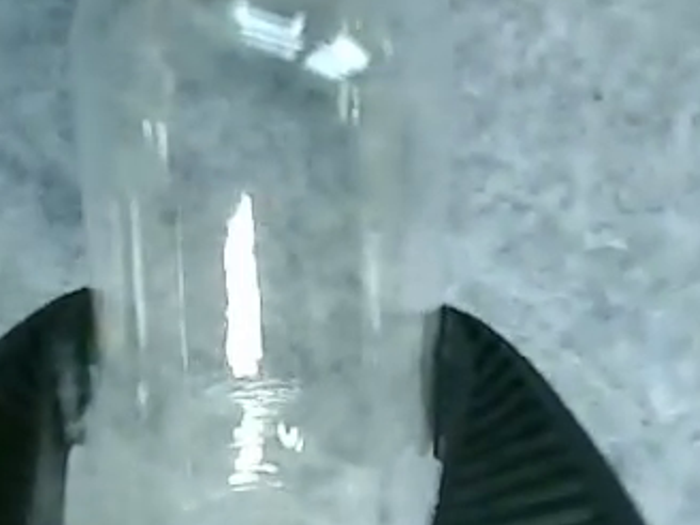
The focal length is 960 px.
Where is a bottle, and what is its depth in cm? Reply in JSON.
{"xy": [257, 427], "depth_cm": 13.4}
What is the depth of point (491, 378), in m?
0.11
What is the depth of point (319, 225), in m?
0.12
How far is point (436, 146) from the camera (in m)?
0.12
